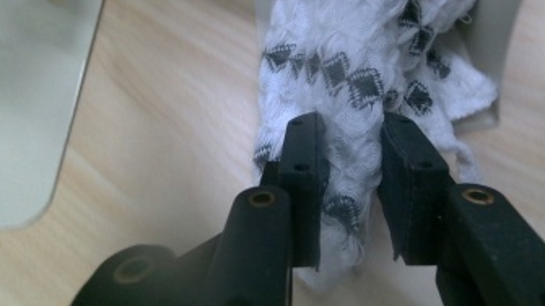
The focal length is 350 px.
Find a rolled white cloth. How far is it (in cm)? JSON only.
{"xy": [355, 49], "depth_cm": 8.9}
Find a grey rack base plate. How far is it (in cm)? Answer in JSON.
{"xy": [30, 82], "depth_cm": 14.3}
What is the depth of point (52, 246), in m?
0.115
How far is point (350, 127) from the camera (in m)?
0.088
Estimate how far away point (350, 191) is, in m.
0.087
